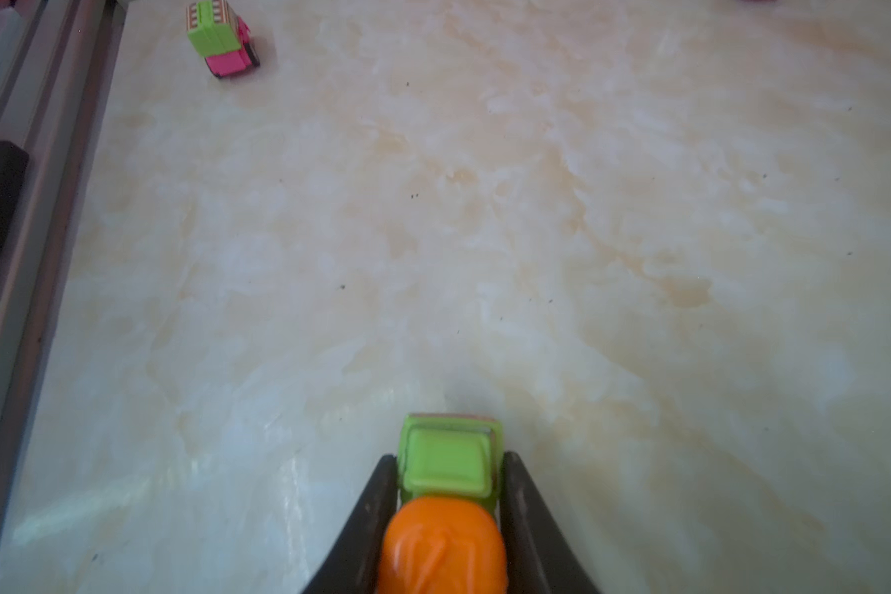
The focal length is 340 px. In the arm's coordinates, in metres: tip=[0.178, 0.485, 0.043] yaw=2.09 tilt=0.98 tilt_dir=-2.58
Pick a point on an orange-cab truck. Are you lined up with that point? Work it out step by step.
Orange-cab truck: at (443, 544)
Where the gripper would land if lowered straight down: (449, 472)
Gap right in the picture ~ 0.002 m
Gap up in the picture ~ -0.013 m
Picture right, in the arm's axes = (cos(yaw), sin(yaw)) = (cos(2.09), sin(2.09)) = (-0.496, 0.868)
Picture up, in the arm's axes = (-sin(yaw), cos(yaw)) = (-0.868, -0.496)
Move = gap right * picture right + gap up * picture up = 0.002 * (-0.496, 0.868) + (-0.013) * (-0.868, -0.496) = (0.010, 0.008) m
New position = tip + move = (0.178, 0.485) + (0.010, 0.008) = (0.188, 0.493) m
Distance to move = sqrt(0.010**2 + 0.008**2) = 0.013 m
Lined up (within 0.02 m)? 0.013 < 0.02, so yes
